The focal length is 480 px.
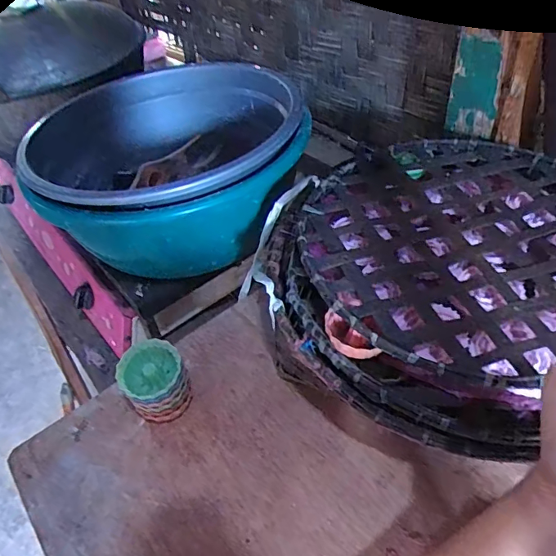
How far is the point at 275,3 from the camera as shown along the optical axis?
100.9cm

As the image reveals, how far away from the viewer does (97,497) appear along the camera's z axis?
45.8 cm

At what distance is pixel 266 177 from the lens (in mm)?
648

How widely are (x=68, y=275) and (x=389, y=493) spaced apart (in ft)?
2.505

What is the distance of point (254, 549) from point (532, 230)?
424 mm

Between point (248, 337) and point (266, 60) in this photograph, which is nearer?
point (248, 337)

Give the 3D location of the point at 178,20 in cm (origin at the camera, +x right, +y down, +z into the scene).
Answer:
(-29.4, -76.1, 140.8)

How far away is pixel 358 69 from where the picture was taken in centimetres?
94.0

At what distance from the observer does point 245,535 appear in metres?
0.427

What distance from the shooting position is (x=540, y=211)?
535 mm

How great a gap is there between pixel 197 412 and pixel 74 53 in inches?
32.29

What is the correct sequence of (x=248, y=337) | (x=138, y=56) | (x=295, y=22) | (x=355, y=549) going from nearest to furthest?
(x=355, y=549) < (x=248, y=337) < (x=295, y=22) < (x=138, y=56)

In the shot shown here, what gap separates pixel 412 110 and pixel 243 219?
45.0 cm

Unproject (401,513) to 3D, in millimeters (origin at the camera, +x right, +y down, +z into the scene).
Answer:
(112, 216, 435)

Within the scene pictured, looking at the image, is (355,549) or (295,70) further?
(295,70)

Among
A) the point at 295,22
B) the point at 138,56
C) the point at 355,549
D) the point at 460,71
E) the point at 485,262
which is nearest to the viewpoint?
the point at 355,549

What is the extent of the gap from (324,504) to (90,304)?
601 millimetres

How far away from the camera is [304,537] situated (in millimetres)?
425

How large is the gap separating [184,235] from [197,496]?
12.80 inches

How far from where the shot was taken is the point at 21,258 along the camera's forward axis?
3.529 ft

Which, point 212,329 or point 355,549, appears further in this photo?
point 212,329

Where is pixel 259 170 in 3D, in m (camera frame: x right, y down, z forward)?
(-0.025, -0.143, 0.634)

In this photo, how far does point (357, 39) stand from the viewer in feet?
2.950
